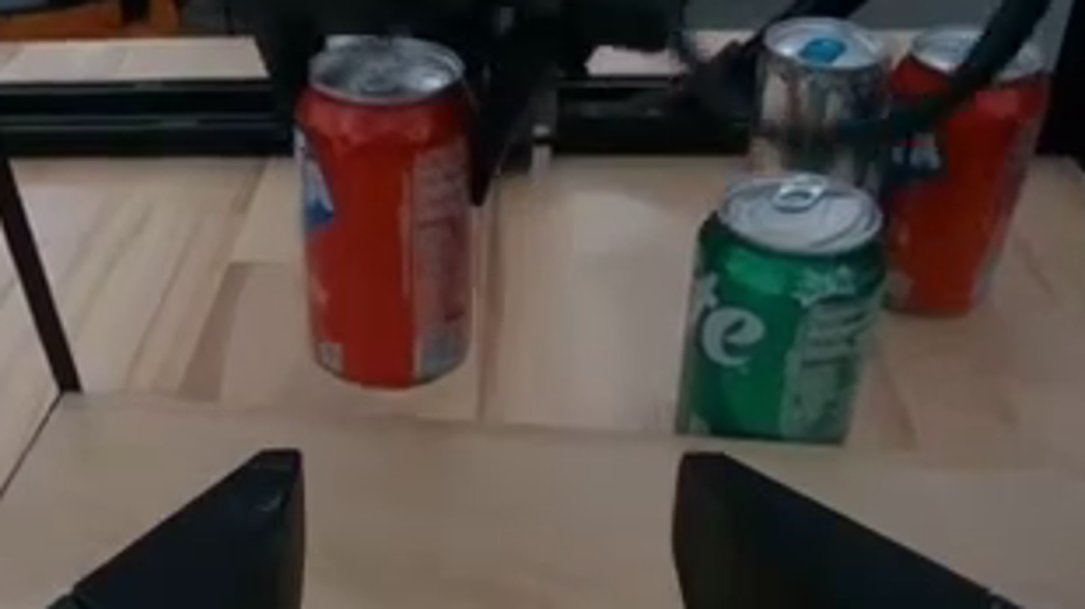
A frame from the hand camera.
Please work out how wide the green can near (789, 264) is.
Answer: 6.2 centimetres.
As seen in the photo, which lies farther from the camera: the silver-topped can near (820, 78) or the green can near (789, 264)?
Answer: The silver-topped can.
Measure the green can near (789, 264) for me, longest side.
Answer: 9.6 centimetres.
